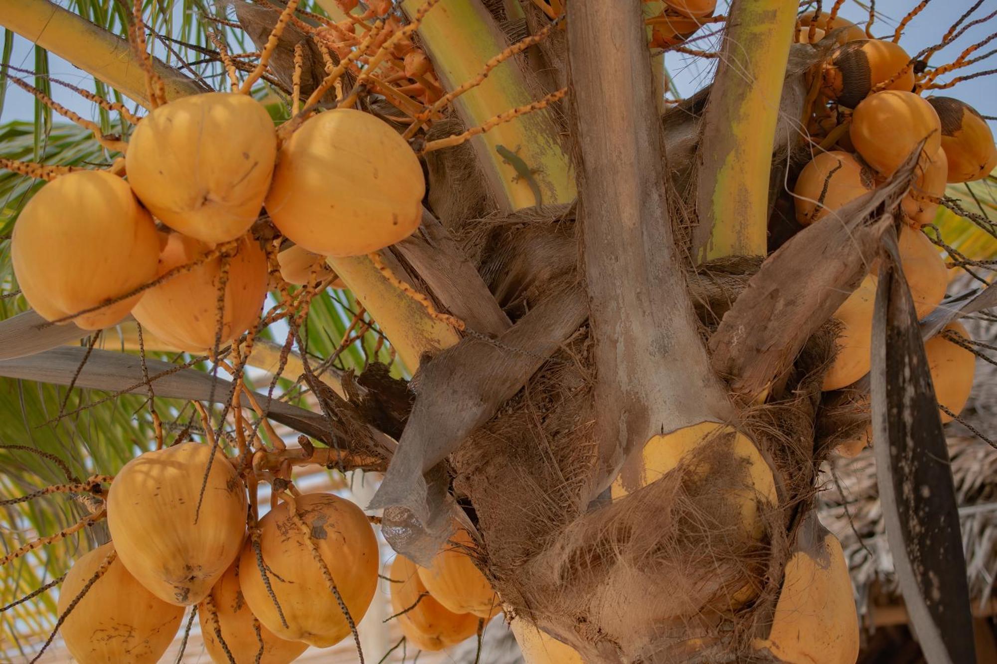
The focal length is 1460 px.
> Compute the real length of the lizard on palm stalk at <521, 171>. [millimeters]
Maybe 90 mm.
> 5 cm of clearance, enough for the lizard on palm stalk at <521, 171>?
Yes.
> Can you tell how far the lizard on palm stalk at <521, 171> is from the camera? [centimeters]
Roughly 185.2 cm from the viewpoint.
